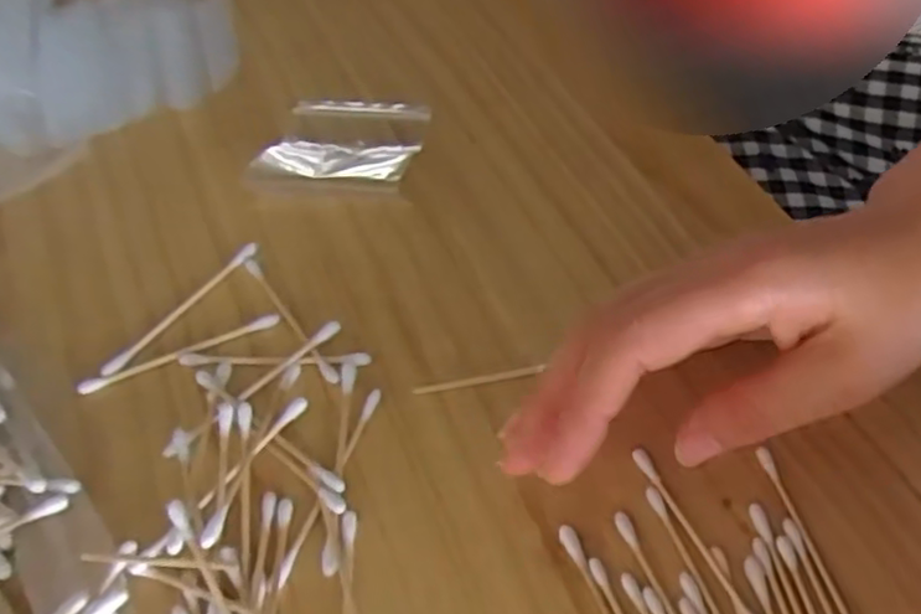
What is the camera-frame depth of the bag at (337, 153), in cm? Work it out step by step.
Opposite edges: (262, 149), (420, 152)
Real size across the line of sight ≈ 7.0 cm
Apparent size = √((420 - 262)² + (152 - 149)²) = 158 px
Focal length ≈ 760 px
Distance from the camera = focal length · real size / apparent size = 760 · 7.0 / 158 = 33.7 cm
